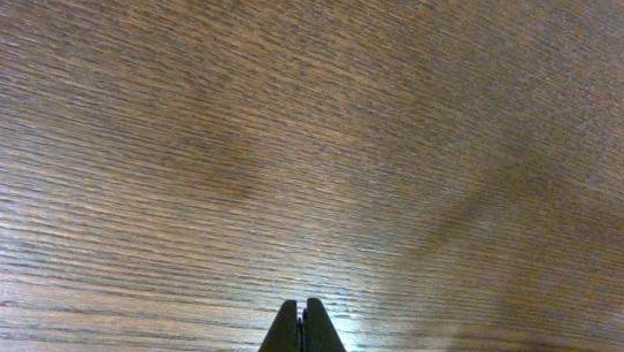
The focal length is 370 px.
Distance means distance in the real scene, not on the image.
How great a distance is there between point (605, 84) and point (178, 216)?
0.164 metres

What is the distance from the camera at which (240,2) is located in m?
0.107

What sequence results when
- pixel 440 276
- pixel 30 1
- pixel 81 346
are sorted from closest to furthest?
pixel 30 1 < pixel 81 346 < pixel 440 276

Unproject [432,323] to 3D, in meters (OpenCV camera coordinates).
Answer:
(0.048, 0.059, 0.147)

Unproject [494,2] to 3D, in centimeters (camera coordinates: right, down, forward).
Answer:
(6.1, -5.8, 12.6)

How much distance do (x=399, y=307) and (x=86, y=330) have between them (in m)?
0.108

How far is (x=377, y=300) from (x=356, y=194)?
0.140 feet

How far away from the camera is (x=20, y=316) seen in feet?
0.355

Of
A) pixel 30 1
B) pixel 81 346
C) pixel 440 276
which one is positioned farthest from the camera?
pixel 440 276

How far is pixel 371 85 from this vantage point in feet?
0.398

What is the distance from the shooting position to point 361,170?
0.126 meters

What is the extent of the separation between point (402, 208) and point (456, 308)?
5.2 cm

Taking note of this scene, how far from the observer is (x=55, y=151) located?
10.2cm

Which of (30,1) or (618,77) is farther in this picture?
(618,77)

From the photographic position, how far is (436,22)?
0.402ft

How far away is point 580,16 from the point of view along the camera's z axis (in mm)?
136

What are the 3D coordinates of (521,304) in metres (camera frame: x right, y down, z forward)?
(0.089, 0.055, 0.158)

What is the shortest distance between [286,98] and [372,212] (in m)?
0.049

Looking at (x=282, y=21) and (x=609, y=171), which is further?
(x=609, y=171)

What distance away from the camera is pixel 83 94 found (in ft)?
0.332

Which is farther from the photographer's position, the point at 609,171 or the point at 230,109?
the point at 609,171

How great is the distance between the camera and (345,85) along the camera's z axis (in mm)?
119

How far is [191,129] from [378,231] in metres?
0.072
